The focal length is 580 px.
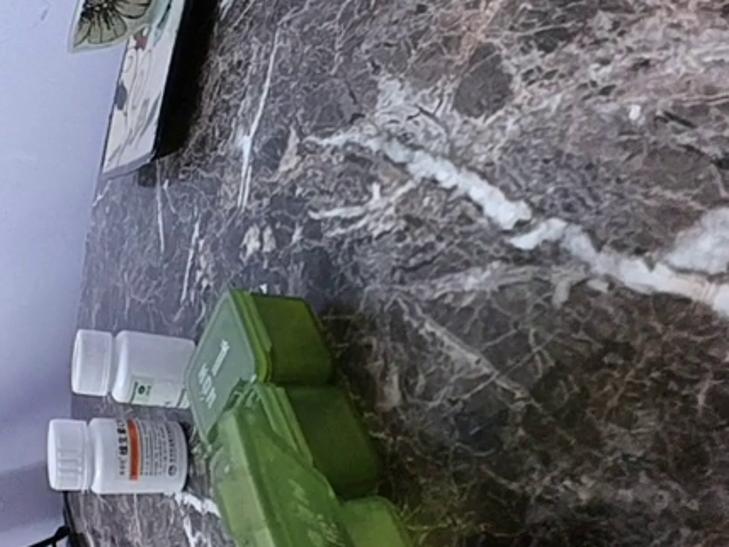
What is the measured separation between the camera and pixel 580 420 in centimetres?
8.5

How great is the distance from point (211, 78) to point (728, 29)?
0.819 ft

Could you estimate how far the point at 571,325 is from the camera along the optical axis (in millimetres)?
89

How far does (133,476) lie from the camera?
217 millimetres

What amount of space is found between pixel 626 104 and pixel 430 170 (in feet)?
0.159

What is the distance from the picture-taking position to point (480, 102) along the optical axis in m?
0.113

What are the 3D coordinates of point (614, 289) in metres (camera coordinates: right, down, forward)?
(0.038, 0.003, 0.083)

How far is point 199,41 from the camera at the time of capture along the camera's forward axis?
0.307m

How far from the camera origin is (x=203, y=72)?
0.292m

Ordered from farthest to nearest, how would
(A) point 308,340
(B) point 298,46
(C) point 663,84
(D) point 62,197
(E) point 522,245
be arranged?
(D) point 62,197 > (B) point 298,46 > (A) point 308,340 > (E) point 522,245 > (C) point 663,84

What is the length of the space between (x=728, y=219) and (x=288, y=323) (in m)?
0.100

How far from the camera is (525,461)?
0.093 metres

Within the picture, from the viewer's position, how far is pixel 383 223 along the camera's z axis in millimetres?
136

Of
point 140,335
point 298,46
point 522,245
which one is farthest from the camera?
point 140,335

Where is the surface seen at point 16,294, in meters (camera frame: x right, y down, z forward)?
(-0.413, 0.026, 0.607)

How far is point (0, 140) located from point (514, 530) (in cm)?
70.0

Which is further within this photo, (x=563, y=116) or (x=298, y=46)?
(x=298, y=46)

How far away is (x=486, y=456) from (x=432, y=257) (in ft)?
0.137

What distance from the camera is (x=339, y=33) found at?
0.550 ft

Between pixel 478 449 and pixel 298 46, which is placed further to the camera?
pixel 298 46

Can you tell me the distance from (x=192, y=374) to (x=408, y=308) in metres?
0.068

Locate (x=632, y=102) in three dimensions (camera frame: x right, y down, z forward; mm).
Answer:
(43, -27, 83)

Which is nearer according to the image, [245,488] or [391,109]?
[245,488]
